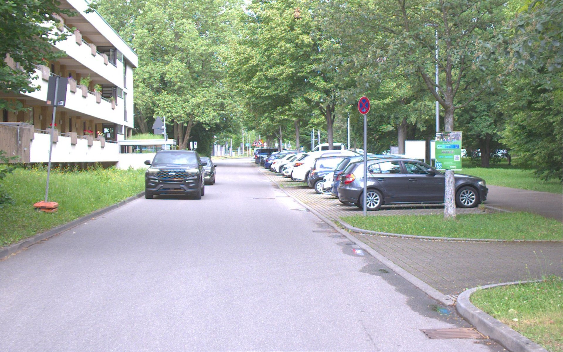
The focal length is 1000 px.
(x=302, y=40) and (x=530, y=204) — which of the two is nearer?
(x=530, y=204)

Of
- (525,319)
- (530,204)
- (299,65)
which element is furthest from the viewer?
(299,65)

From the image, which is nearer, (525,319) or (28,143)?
(525,319)

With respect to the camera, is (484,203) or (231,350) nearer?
(231,350)

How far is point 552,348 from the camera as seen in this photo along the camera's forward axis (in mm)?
7787

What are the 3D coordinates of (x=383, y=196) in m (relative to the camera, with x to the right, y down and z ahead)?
(2.82, 0.64, 27.32)

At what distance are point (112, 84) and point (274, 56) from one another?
1167 inches

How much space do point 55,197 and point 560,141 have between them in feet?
62.2

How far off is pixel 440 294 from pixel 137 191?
2334cm

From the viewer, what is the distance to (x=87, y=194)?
1041 inches

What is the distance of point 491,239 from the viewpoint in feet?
61.4

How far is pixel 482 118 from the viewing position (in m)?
77.5

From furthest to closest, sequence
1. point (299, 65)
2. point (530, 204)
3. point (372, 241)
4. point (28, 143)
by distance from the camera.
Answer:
point (299, 65) > point (28, 143) > point (530, 204) > point (372, 241)

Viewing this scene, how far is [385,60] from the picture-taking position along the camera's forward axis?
19489mm

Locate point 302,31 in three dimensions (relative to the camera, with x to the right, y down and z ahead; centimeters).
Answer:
(102, -627, 4493)

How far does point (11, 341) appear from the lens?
8421 mm

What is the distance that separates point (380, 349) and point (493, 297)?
8.87 ft

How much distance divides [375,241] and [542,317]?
927 cm

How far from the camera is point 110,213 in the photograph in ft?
84.7

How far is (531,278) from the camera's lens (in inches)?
519

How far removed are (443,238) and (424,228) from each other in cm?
130

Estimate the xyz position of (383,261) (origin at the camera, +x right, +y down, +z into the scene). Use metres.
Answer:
(1.58, 1.35, 15.33)

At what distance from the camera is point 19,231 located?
17.1 meters
